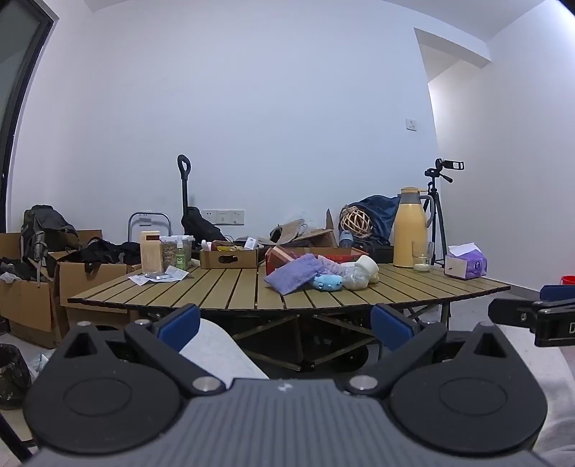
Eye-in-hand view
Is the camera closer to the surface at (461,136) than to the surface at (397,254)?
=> No
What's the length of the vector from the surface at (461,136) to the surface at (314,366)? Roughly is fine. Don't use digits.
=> Two hundred ninety-nine centimetres
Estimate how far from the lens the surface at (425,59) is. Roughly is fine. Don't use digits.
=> Two hundred thirty centimetres
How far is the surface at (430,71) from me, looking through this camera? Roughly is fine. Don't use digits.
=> Two hundred fifty-five centimetres
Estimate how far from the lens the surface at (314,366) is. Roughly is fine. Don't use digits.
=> Sixty centimetres
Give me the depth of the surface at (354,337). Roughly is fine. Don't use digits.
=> Sixty-three centimetres
